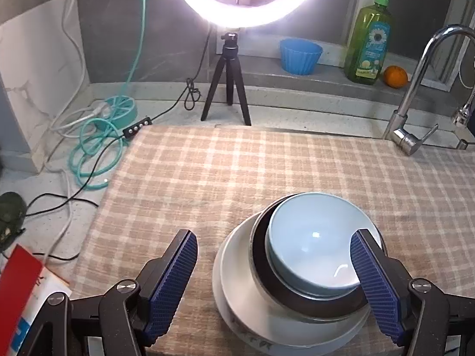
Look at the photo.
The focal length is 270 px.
Depth estimate for the light blue bowl at (314, 243), please. Measure in cm. 23 cm.
Pick the nearer of the checked cloth at (236, 170) and the orange at (396, 76). The checked cloth.
the depth at the green soap bottle at (369, 41), in cm? 57 cm.
What's the range from the camera to the dark-rimmed bowl at (266, 277), in cm? 22 cm.
The white plate at (236, 290) and the checked cloth at (236, 170): distance, in cm? 23 cm.
